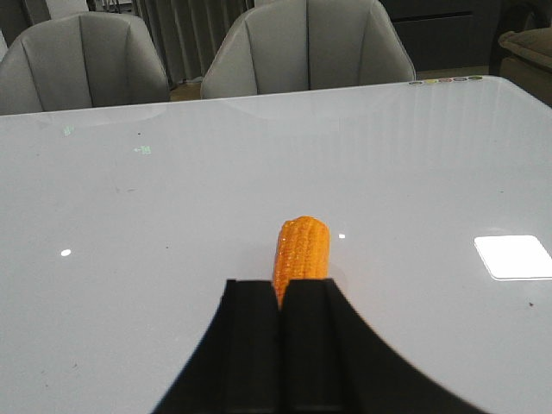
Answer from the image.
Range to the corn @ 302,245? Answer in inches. I'd say 13.8 in.
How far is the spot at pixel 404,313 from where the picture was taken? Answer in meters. Roughly 0.333 m from the viewpoint.
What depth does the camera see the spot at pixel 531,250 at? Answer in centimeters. Its depth is about 38.3 cm.
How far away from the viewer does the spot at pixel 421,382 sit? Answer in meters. That's 0.073 m.
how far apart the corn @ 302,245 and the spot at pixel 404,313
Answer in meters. Around 0.095 m, point to point.
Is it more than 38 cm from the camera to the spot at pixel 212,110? yes
